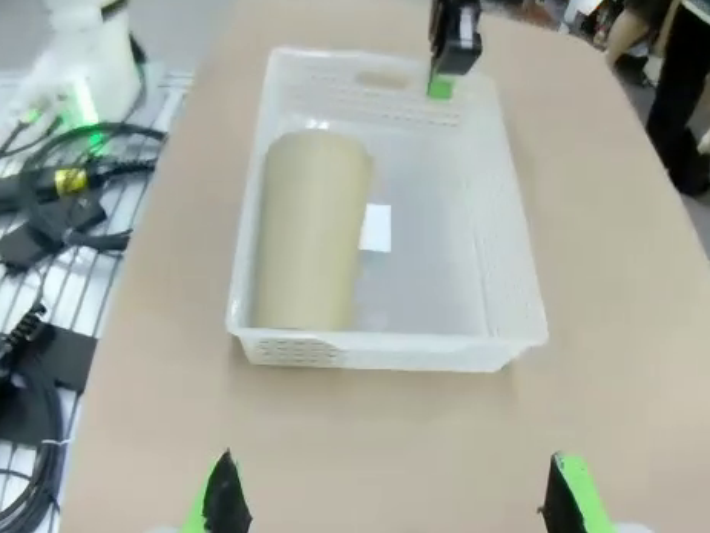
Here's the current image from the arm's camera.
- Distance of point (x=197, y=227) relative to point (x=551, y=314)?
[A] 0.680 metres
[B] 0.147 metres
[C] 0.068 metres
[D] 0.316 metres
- [D]
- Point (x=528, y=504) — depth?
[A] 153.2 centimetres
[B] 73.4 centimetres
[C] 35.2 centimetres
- [C]
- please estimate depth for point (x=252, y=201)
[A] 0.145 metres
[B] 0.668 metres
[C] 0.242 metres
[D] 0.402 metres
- [D]
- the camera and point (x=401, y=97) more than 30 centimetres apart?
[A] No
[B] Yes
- [B]
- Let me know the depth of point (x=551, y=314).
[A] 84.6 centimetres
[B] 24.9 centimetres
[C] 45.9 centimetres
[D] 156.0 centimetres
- [C]
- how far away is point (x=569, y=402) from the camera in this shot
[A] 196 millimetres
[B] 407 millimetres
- [B]
